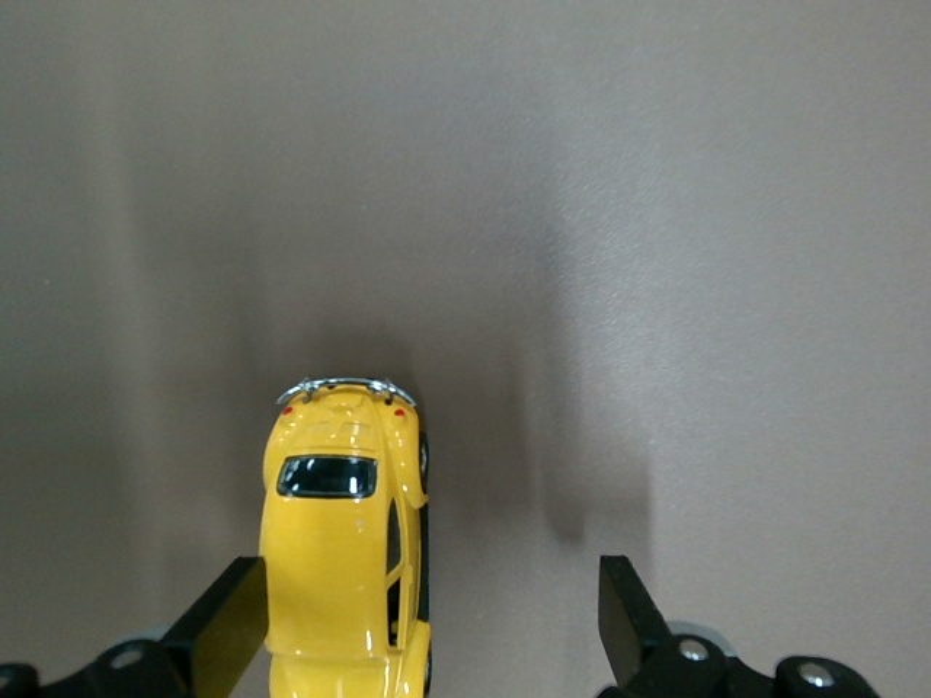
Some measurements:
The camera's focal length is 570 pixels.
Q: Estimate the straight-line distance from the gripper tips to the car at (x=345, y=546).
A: 0.031 meters.
